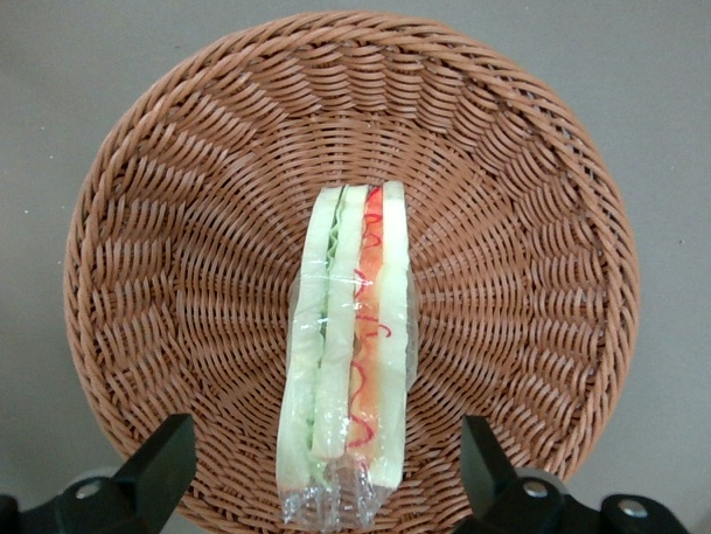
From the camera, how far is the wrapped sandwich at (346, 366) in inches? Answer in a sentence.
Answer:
Measured from the camera, the wrapped sandwich at (346, 366) is 7.1 inches away.
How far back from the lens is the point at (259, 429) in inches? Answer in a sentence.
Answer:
The point at (259, 429) lies at roughly 11.3 inches from the camera.
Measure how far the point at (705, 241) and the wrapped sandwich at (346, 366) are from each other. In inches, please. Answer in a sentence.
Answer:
The Euclidean distance from the point at (705, 241) to the wrapped sandwich at (346, 366) measures 9.4 inches.
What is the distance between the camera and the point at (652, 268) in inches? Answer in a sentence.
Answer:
The photo places the point at (652, 268) at a depth of 10.7 inches.
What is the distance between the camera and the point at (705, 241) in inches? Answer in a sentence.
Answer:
Along the camera's viewing axis, the point at (705, 241) is 10.6 inches out.
